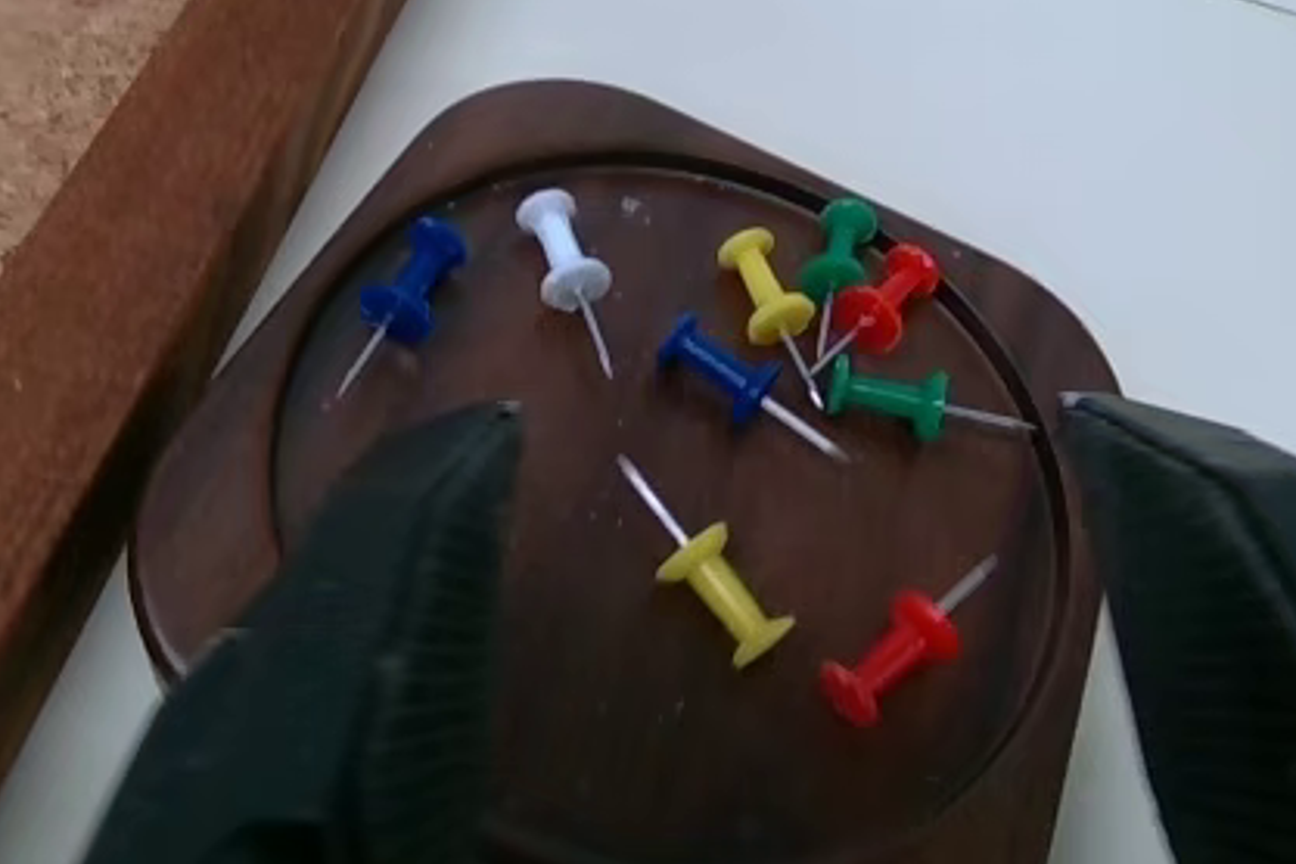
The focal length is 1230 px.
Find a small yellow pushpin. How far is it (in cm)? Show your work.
Position in the image: (700, 564)
Edges: (618, 467), (773, 646)
Apparent size = sqrt((773 - 618)^2 + (646 - 467)^2) = 237 px
Physical size ≈ 2.6 cm
Depth = focal length * physical size / apparent size = 1230 * 2.6 / 237 = 13.5 cm
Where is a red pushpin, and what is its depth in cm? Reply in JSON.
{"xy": [921, 638], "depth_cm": 12.7}
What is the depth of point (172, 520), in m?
0.113
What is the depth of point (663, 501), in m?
0.134
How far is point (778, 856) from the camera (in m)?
0.113
